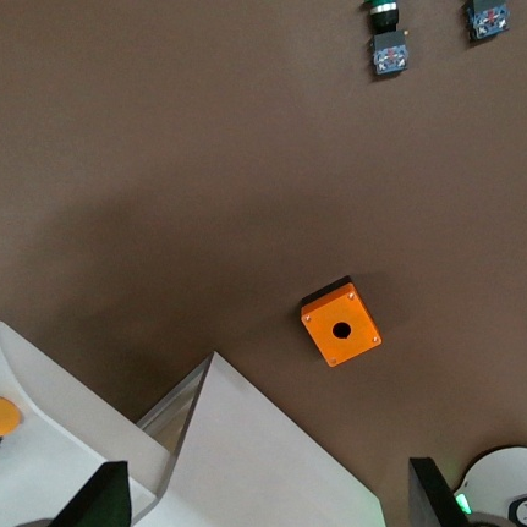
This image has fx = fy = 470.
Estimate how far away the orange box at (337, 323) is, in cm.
57.0
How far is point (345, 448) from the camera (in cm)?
71.4
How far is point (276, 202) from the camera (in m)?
0.584
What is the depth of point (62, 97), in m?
0.545
